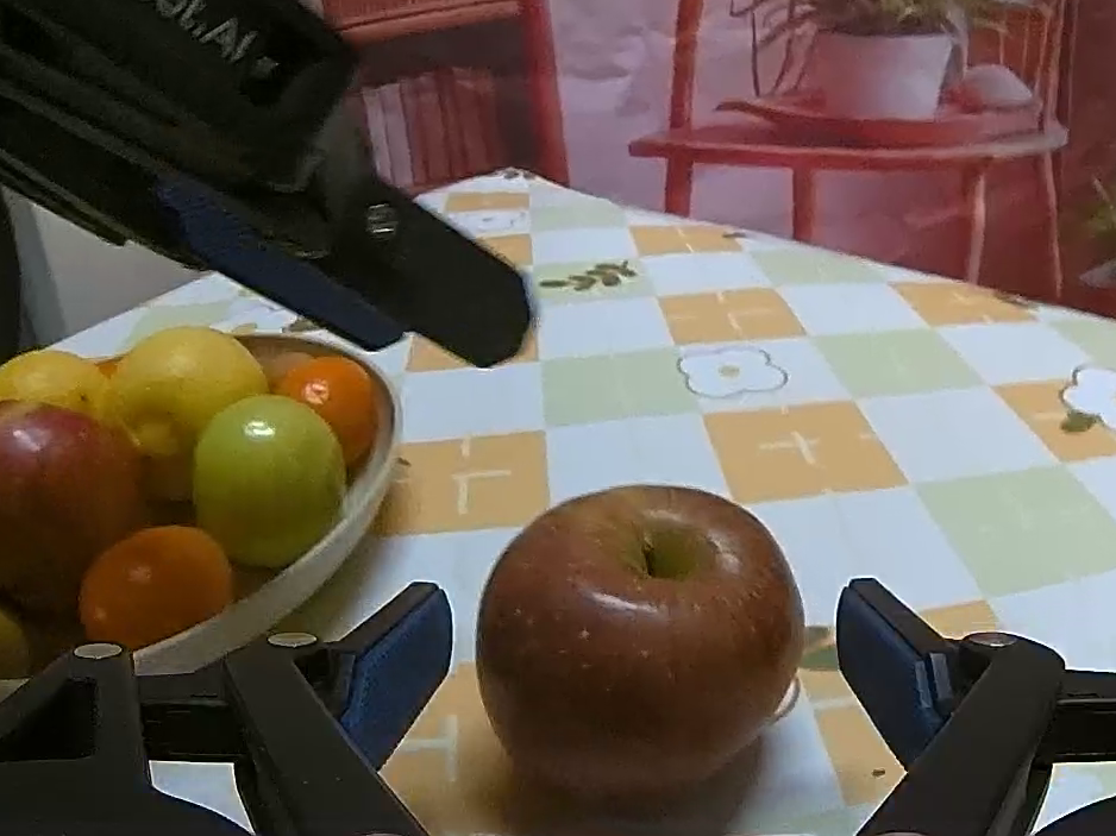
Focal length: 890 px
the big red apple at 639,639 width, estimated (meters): 0.054
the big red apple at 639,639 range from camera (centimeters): 12.9
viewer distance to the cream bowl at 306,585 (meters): 0.211
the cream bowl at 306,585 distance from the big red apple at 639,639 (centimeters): 11.8
